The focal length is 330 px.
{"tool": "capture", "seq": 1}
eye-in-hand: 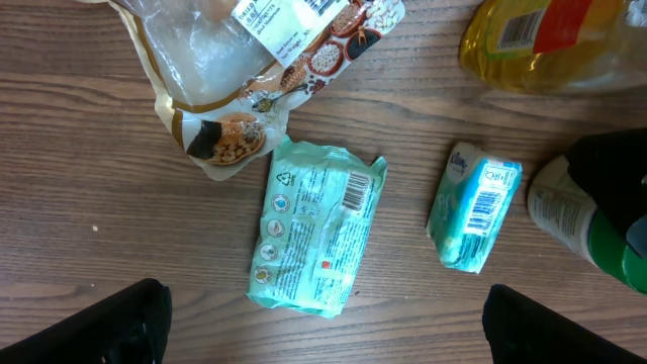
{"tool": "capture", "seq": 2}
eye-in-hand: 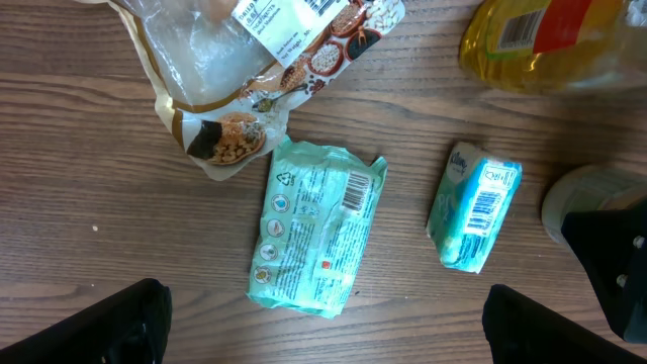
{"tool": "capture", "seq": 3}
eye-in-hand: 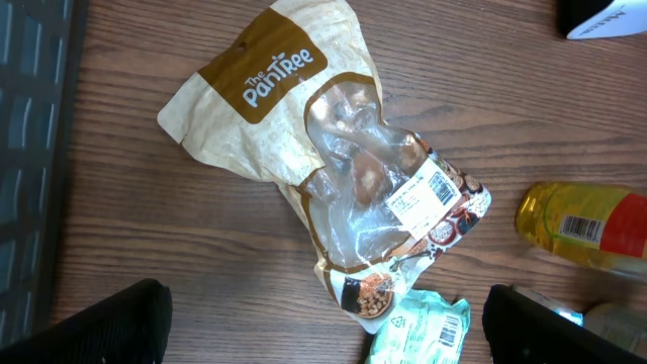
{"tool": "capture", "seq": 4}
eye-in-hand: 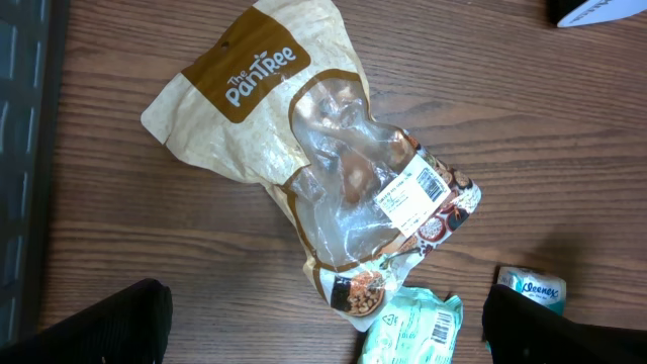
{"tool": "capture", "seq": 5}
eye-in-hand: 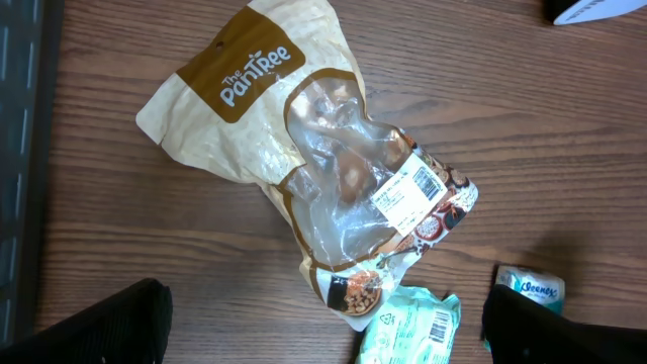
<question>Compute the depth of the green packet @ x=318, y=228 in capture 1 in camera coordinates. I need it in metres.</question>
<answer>0.226 metres.</answer>
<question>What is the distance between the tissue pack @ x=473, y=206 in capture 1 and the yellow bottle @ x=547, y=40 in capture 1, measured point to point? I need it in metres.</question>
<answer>0.095 metres.</answer>
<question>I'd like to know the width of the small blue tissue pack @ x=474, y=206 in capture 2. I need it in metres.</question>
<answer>0.048 metres.</answer>
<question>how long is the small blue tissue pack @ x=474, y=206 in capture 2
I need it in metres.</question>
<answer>0.074 metres.</answer>
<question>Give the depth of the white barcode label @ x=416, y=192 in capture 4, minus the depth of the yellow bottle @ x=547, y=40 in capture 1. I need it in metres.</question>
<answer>0.098 metres.</answer>
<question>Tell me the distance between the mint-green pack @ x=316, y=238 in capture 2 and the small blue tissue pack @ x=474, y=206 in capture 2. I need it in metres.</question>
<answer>0.103 metres.</answer>
